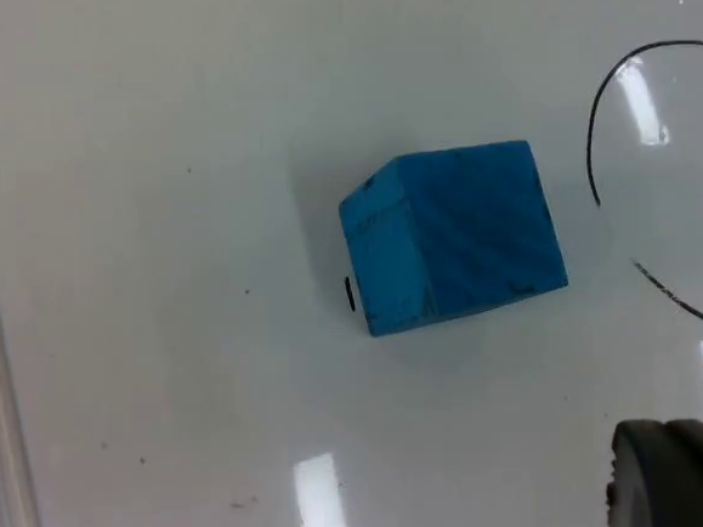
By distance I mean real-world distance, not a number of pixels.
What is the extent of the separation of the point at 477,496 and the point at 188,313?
0.118 m

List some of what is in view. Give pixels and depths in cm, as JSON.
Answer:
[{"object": "circle", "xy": [657, 185], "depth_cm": 32.7}, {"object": "blue cube", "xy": [453, 236], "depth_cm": 22.3}]

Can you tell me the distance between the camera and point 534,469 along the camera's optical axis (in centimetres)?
27.0

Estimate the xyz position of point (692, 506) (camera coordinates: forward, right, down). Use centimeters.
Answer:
(8.8, 4.1, 2.9)

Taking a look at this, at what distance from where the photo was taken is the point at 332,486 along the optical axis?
0.242 metres

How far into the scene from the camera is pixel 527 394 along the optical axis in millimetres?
277

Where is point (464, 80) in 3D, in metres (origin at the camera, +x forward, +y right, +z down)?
(0.303, 0.046, -0.074)

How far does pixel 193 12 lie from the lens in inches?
10.55

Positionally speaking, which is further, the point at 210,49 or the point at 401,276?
the point at 210,49

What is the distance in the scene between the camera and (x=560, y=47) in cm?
32.7

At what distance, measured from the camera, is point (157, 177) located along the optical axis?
248mm

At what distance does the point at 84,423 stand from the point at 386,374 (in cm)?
9.8

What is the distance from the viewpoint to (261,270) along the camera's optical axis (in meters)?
0.253

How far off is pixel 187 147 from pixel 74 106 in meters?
0.037

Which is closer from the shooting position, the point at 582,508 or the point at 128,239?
the point at 128,239

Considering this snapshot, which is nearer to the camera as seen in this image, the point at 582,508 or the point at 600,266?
the point at 582,508

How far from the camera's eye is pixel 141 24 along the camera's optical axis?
0.852 feet

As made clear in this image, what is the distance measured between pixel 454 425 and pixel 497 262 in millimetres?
70
